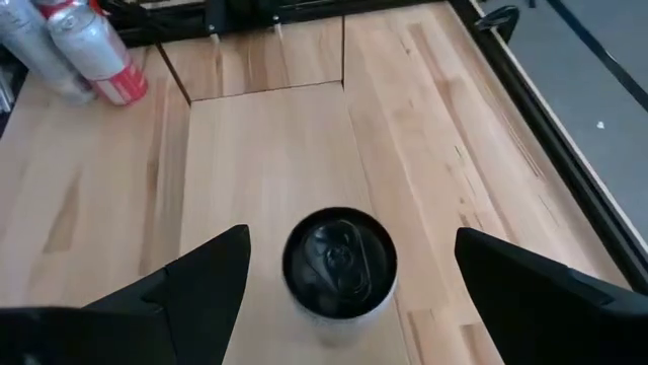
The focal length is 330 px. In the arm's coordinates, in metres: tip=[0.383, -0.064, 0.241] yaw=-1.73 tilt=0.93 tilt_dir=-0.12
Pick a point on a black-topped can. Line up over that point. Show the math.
Black-topped can: at (340, 262)
Going straight down, the gripper lands at: (358, 281)
Error right in the image ≈ -0.008 m
Error up in the image ≈ 0.009 m
Image right, in the arm's axes = (cos(yaw), sin(yaw)) = (cos(-1.73), sin(-1.73)) = (-0.159, -0.987)
Image up, in the arm's axes = (-sin(yaw), cos(yaw)) = (0.987, -0.159)
Move = error right × image right + error up × image up = -0.008 × (-0.159, -0.987) + 0.009 × (0.987, -0.159) = (0.010, 0.006) m
Target = tip + move = (0.383, -0.064) + (0.010, 0.006) = (0.393, -0.058) m
Distance to move = √(0.010² + 0.006²) = 0.012 m
Lined up already (within 0.02 m)? 0.012 < 0.02, so yes
